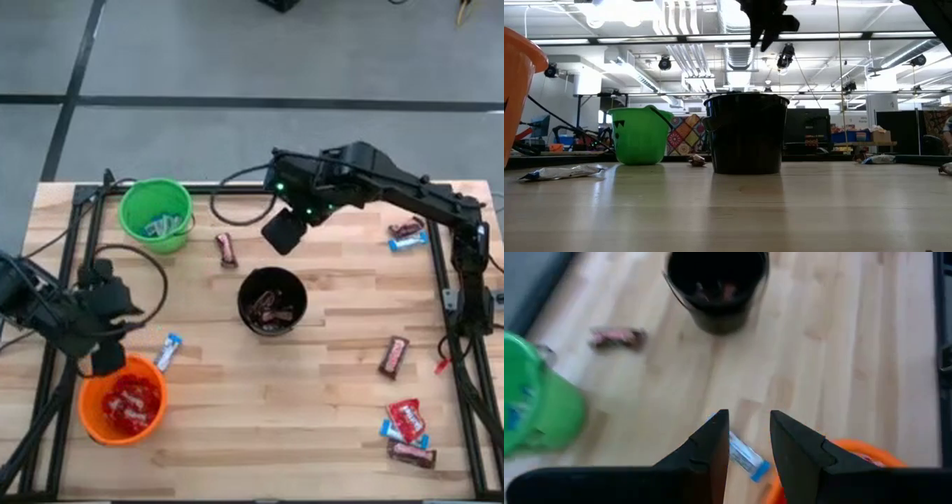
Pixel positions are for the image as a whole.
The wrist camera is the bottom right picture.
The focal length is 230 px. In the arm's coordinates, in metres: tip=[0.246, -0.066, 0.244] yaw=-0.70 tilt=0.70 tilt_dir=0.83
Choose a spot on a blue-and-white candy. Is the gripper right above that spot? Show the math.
Blue-and-white candy: pixel (743, 456)
Where the gripper would land: (732, 449)
Offset right in the picture ≈ 0.015 m
Offset up in the picture ≈ -0.011 m
Picture right, in the arm's axes = (cos(yaw), sin(yaw)) = (cos(-0.70), sin(-0.70)) = (0.765, -0.644)
Picture up, in the arm's axes = (-sin(yaw), cos(yaw)) = (0.644, 0.765)
Move = offset right × picture right + offset up × picture up = 0.015 × (0.765, -0.644) + (-0.011) × (0.644, 0.765) = (0.004, -0.018) m
Target = tip + move = (0.246, -0.066) + (0.004, -0.018) = (0.250, -0.084) m
Distance to move = √(0.004² + (-0.018)²) = 0.018 m
Lined up (within 0.02 m)? 0.018 < 0.02, so yes
